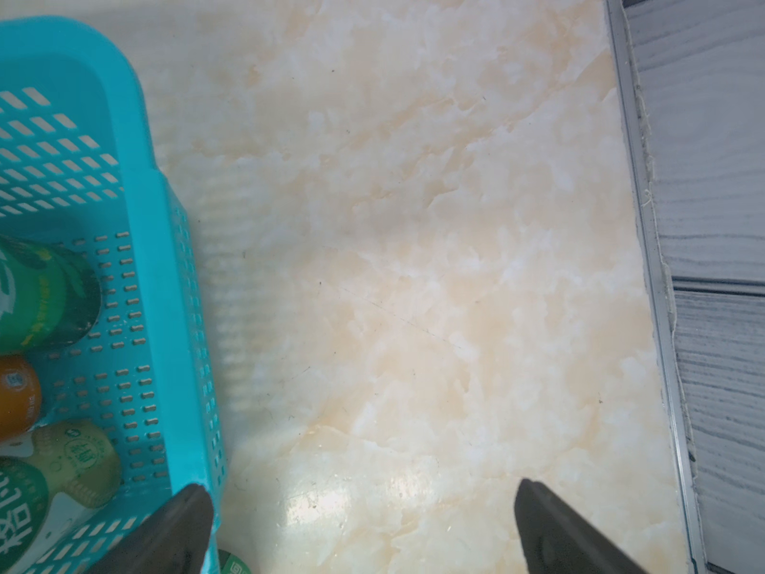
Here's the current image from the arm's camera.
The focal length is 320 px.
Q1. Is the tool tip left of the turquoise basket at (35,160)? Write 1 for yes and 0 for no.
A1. 0

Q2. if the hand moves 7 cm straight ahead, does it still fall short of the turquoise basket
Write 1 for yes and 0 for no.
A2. 1

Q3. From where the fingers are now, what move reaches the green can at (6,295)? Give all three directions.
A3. left: 17.9 cm, then up: 2.0 cm, then forward: 8.0 cm

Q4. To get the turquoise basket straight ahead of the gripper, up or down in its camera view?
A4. up

